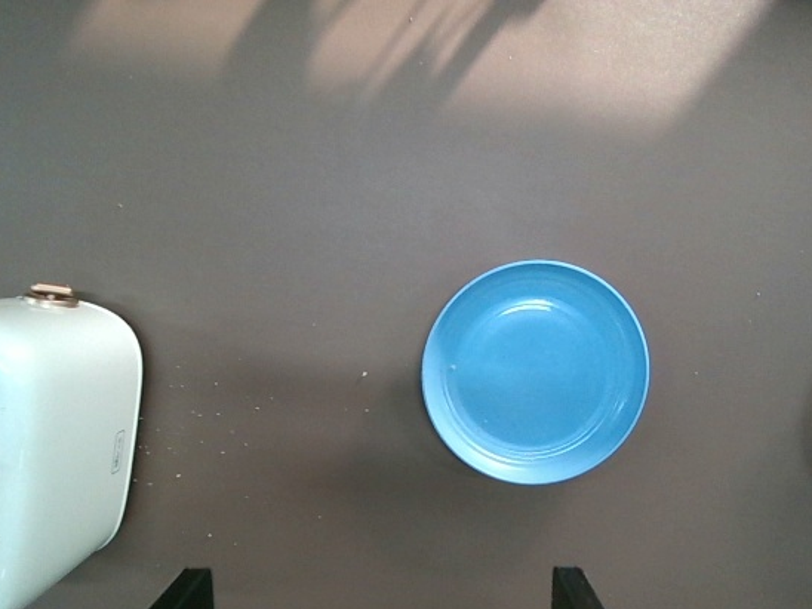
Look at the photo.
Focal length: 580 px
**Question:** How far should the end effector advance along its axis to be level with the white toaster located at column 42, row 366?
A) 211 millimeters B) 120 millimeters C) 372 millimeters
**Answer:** A)

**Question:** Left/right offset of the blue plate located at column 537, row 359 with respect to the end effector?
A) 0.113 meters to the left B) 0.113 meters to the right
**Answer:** B)

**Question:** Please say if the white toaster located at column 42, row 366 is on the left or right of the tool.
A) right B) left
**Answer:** B)

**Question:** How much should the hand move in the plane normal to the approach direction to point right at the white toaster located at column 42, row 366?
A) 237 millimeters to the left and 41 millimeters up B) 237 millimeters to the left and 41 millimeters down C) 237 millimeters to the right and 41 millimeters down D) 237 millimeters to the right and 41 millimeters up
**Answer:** A)

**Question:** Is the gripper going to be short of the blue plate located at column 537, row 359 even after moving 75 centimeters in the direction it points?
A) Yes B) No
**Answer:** B)

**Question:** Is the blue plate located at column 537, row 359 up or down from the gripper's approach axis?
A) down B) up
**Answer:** B)

